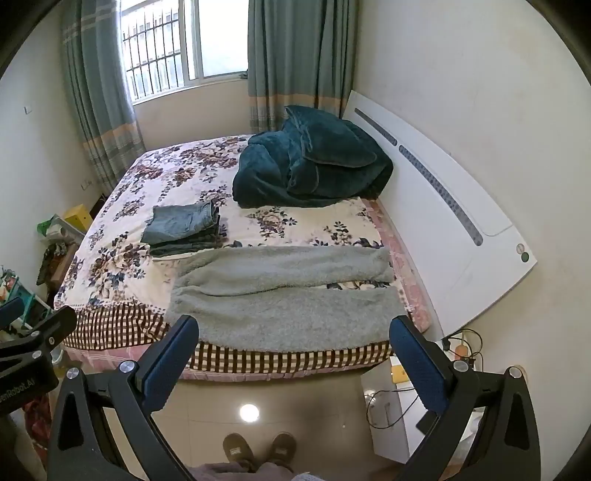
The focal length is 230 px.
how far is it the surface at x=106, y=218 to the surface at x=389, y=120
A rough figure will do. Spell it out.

one hundred eighty-one centimetres

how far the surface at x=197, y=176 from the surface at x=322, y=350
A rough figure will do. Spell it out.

one hundred twenty-four centimetres

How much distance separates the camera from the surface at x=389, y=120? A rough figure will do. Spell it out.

one hundred seven centimetres

